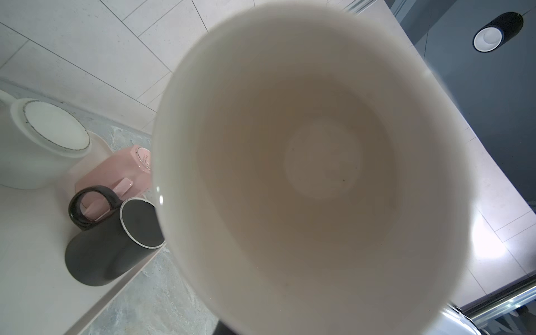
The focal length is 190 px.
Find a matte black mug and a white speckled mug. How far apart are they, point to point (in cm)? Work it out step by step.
Matte black mug: pixel (110, 253), depth ≈ 23.3 cm
White speckled mug: pixel (43, 145), depth ≈ 21.6 cm
Difference in the image plane ≈ 13.9 cm
Depth difference = 23.3 − 21.6 = 1.7 cm
Distance = √(difference in the image plane² + depth difference²) = √(13.9² + 1.7²) = 14.0 cm
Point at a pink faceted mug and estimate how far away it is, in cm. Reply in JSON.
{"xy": [115, 171], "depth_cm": 29.0}
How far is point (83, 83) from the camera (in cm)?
38.8
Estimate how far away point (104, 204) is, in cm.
26.7
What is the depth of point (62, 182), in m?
0.29
